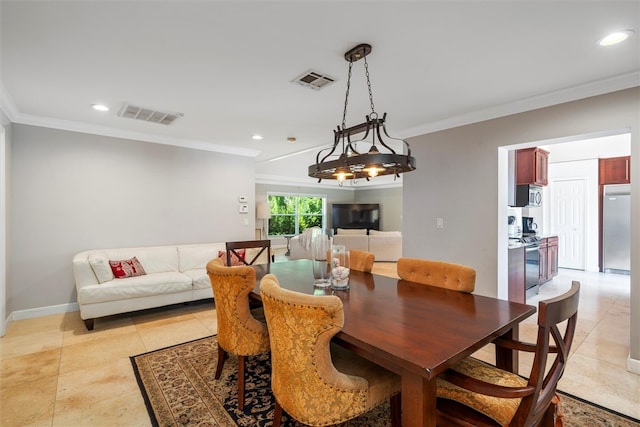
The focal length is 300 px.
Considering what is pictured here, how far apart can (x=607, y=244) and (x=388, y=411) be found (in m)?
6.56

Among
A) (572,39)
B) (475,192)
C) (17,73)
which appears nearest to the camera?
(572,39)

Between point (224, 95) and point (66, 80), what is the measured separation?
1312 millimetres

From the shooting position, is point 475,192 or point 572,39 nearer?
point 572,39

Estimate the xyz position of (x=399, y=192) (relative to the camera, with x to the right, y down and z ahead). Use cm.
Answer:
(273, -72, 1038)

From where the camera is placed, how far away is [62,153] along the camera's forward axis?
12.7 feet

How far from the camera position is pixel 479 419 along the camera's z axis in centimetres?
127

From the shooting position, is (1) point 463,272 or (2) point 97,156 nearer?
(1) point 463,272

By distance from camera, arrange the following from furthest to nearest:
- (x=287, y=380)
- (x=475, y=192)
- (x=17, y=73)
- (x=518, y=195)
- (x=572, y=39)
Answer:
(x=518, y=195) → (x=475, y=192) → (x=17, y=73) → (x=572, y=39) → (x=287, y=380)

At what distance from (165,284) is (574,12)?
14.5 ft

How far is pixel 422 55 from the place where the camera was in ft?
7.30

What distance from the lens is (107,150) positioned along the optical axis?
4.17 metres

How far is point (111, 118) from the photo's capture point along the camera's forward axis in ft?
12.1

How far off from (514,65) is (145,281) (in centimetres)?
432

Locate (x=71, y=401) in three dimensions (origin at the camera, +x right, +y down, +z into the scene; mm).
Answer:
(-1723, 1304, 2094)

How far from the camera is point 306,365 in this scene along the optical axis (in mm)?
1326

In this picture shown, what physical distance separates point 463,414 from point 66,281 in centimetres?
465

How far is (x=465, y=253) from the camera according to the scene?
142 inches

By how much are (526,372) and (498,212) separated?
1.61 metres

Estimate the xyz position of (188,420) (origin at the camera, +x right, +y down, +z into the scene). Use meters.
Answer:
(-0.82, 1.29, 1.88)

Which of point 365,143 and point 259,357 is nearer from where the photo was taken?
point 259,357

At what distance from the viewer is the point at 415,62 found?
2.33 meters

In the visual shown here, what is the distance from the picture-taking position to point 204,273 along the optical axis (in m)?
4.17
